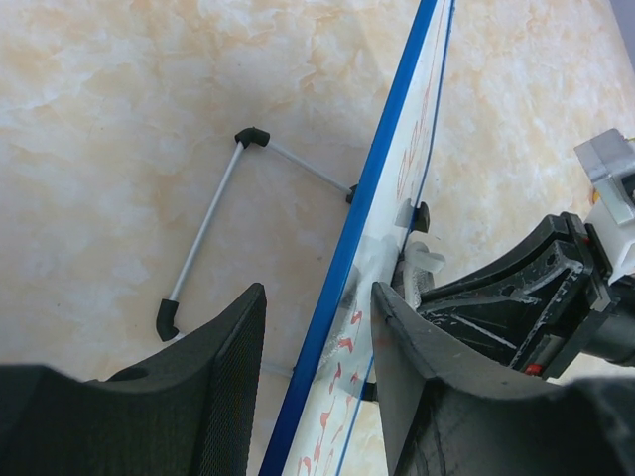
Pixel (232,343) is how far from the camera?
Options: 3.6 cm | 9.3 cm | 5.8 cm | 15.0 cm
9.3 cm
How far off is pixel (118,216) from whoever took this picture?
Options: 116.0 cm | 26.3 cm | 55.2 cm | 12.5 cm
26.3 cm
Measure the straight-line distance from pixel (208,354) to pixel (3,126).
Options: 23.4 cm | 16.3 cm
23.4 cm
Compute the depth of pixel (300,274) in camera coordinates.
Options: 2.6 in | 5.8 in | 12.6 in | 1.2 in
12.6 in
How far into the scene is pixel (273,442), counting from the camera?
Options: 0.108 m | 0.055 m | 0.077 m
0.108 m
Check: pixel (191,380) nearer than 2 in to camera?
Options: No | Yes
No
